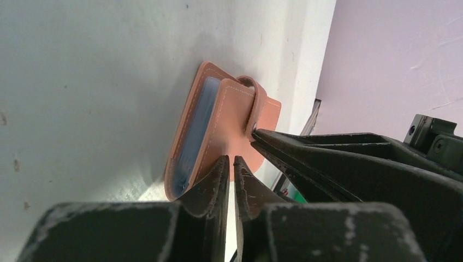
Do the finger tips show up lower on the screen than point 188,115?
yes

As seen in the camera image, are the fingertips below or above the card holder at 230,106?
below

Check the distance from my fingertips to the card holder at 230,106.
37 millimetres

